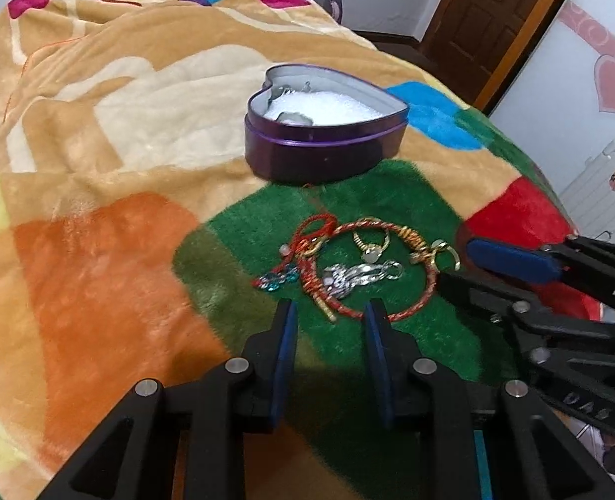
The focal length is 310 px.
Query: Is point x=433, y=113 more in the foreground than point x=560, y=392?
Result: No.
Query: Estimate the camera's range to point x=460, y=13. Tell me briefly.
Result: That's 132.0 cm.
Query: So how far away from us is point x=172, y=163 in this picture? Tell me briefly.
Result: It's roughly 16.1 cm from the lens.
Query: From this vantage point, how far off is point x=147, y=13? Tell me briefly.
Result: Depth: 21.4 cm.
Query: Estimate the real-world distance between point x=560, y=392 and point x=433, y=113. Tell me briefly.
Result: 23.8 cm or so.
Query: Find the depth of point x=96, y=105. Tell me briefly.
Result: About 17.2 cm.
